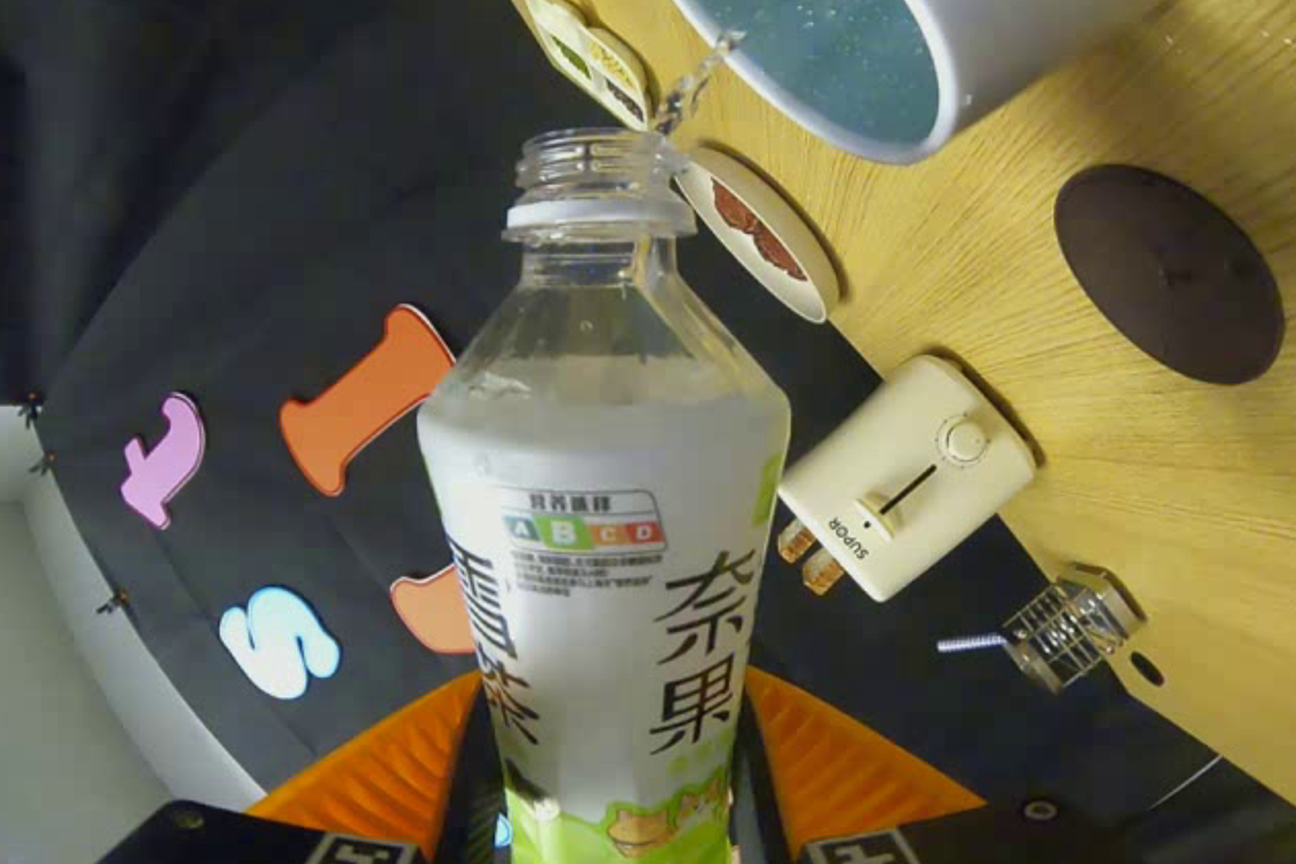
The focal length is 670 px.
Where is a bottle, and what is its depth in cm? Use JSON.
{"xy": [611, 594], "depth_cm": 8.9}
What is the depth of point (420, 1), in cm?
86.1
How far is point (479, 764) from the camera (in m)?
0.107
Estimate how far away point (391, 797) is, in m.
0.088
